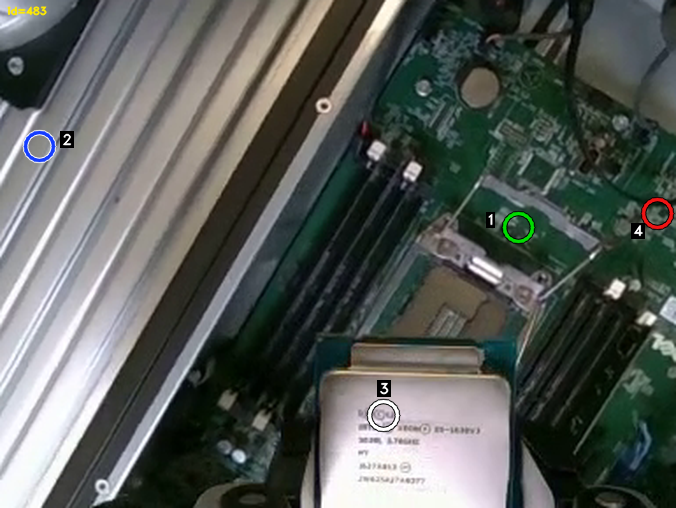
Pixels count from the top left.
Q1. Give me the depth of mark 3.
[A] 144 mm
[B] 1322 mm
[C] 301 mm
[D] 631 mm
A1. [A] 144 mm

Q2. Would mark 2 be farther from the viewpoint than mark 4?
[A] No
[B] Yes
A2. [B] Yes

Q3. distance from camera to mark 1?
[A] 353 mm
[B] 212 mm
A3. [A] 353 mm

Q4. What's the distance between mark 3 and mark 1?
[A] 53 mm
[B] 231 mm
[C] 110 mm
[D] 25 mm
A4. [B] 231 mm

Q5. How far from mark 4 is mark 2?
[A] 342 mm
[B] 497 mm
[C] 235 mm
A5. [A] 342 mm

